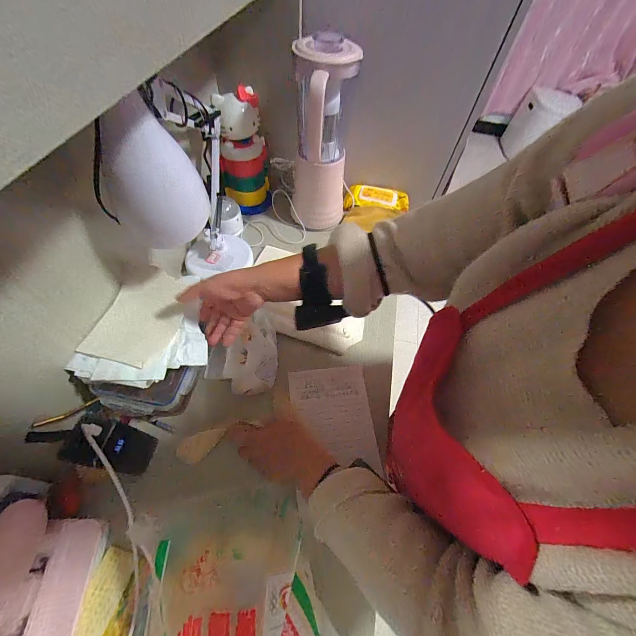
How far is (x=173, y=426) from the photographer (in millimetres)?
479

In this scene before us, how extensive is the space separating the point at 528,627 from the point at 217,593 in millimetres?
273

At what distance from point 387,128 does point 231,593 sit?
844 mm

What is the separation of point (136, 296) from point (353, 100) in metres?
0.540

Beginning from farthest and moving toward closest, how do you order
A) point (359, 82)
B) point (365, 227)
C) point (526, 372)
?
1. point (365, 227)
2. point (359, 82)
3. point (526, 372)

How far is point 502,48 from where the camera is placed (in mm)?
543

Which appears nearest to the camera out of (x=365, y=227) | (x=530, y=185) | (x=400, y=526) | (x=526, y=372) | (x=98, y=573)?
(x=526, y=372)

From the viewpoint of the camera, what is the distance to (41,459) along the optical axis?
39.6 centimetres

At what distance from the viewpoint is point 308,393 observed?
0.521 m

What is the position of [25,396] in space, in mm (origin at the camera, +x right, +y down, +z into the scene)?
(-392, 105, 390)

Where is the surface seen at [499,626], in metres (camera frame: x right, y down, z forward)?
(0.113, 0.193, 0.182)

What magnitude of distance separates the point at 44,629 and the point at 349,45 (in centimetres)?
92.2

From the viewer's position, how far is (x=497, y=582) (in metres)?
0.198

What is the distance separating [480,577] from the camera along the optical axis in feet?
0.685

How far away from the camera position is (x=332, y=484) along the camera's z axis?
33.2cm

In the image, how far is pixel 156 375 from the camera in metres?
0.405

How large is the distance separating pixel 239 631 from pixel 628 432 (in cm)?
36.2

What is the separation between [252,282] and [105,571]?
0.424 meters

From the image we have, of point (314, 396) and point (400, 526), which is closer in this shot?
point (400, 526)

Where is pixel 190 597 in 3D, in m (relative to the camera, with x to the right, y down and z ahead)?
(-0.128, 0.279, 0.292)

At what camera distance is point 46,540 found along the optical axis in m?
0.359

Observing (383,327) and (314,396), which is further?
(383,327)

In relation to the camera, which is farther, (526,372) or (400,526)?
(400,526)
